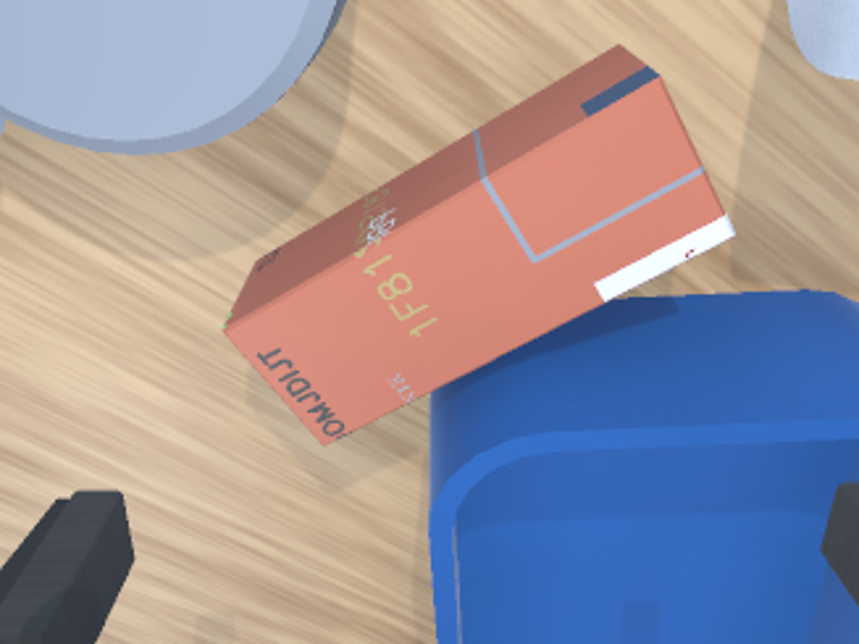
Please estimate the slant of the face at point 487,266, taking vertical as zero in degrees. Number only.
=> 90
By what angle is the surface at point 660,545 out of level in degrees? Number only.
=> 0
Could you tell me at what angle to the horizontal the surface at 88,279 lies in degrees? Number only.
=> 0
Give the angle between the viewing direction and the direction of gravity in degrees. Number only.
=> 31
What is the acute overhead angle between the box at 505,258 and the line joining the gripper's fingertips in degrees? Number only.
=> 33
